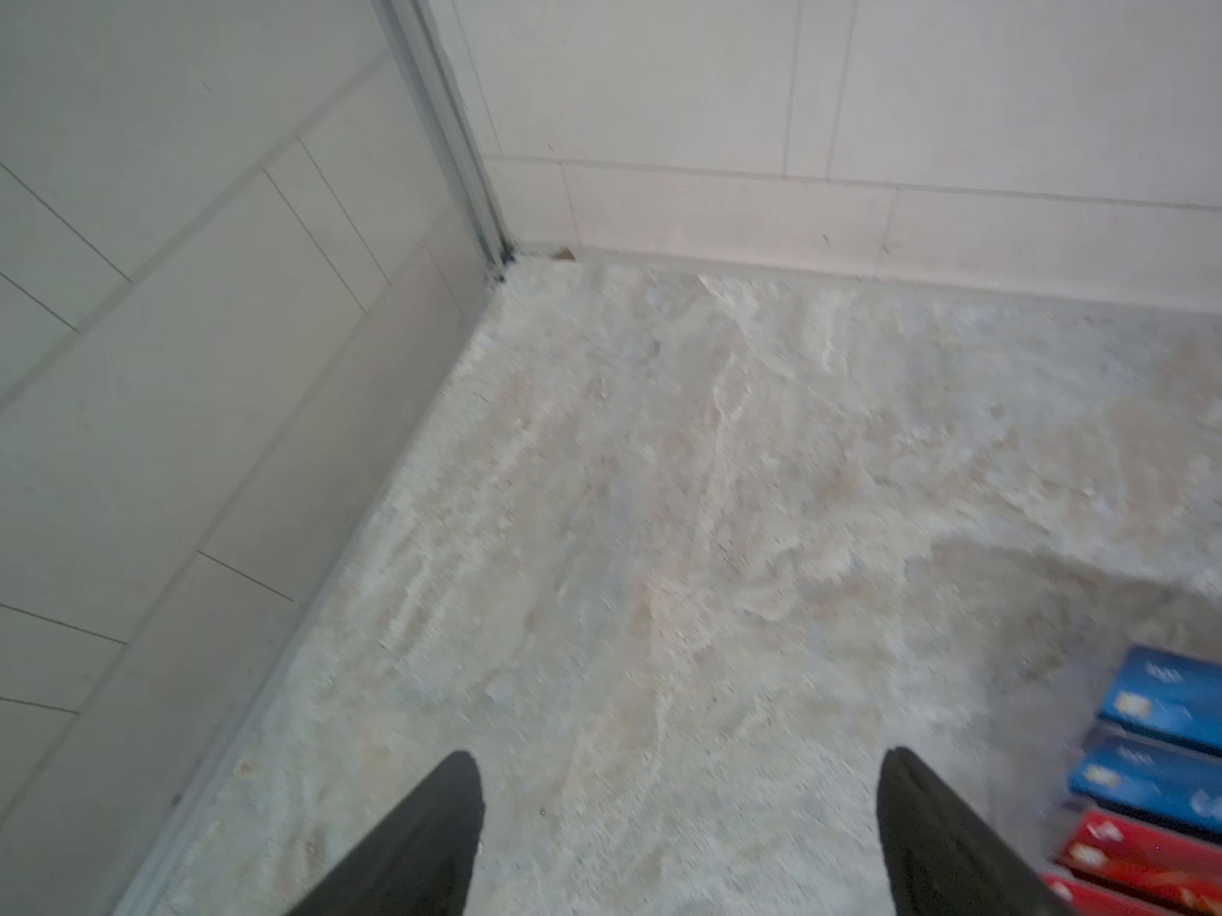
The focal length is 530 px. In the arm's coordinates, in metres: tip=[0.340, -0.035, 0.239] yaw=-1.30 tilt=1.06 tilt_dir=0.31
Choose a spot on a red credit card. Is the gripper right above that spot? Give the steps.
Red credit card: pixel (1153, 862)
Going straight down, the gripper lands at: (701, 833)
Gap right in the picture: about 0.192 m
Gap up in the picture: about -0.014 m
Picture right, in the arm's axes = (cos(yaw), sin(yaw)) = (cos(-1.30), sin(-1.30)) = (0.267, -0.964)
Picture up, in the arm's axes = (-sin(yaw), cos(yaw)) = (0.964, 0.267)
Move = gap right * picture right + gap up * picture up = 0.192 * (0.267, -0.964) + (-0.014) * (0.964, 0.267) = (0.038, -0.189) m
New position = tip + move = (0.340, -0.035) + (0.038, -0.189) = (0.378, -0.224) m
Distance to move = sqrt(0.038^2 + (-0.189)^2) = 0.193 m
Lined up (within 0.02 m)? 0.193 >= 0.02, so no
